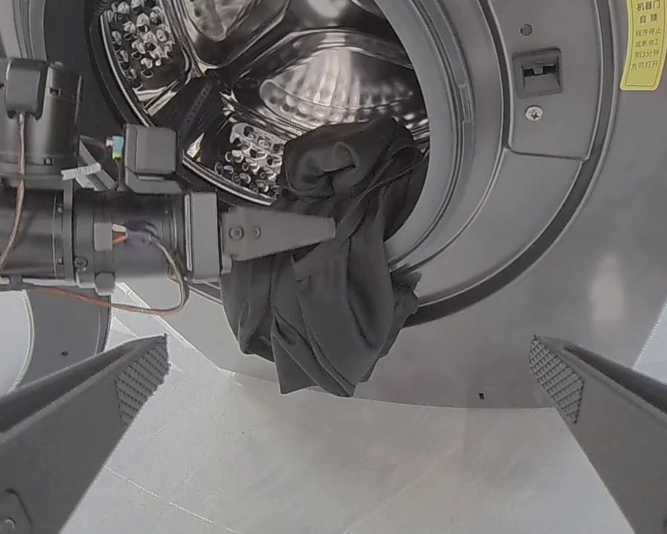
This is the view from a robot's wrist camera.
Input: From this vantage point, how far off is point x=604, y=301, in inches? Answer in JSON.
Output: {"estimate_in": 10.3}
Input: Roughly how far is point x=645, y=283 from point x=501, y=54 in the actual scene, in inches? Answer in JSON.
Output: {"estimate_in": 8.1}
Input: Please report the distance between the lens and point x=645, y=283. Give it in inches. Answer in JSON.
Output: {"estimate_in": 9.2}
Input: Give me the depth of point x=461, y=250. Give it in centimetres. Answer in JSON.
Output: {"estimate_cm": 25.7}
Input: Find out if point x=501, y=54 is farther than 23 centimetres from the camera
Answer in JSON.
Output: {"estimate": false}
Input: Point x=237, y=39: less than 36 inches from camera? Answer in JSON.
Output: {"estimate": true}
